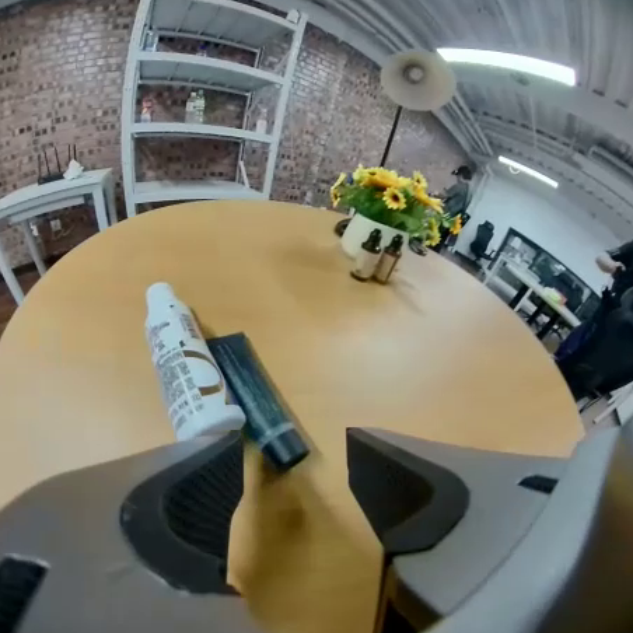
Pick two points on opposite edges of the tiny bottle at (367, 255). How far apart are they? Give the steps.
Physical size: about 8.1 cm
Edges: (360, 280), (377, 228)
Apparent size = sqrt((377 - 360)^2 + (280 - 228)^2) = 55 px
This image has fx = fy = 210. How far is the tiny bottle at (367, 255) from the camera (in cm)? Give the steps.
Depth = focal length * physical size / apparent size = 210 * 8.1 / 55 = 30.9 cm
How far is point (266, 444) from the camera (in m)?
0.106
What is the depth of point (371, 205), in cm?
33.5
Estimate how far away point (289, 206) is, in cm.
64.0
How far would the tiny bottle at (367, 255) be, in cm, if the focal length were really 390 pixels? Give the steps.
Depth = focal length * physical size / apparent size = 390 * 8.1 / 55 = 57.4 cm
